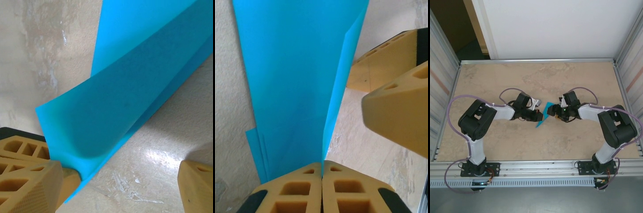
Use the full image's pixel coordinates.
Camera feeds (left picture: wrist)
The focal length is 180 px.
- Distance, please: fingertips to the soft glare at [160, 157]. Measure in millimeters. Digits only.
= 25
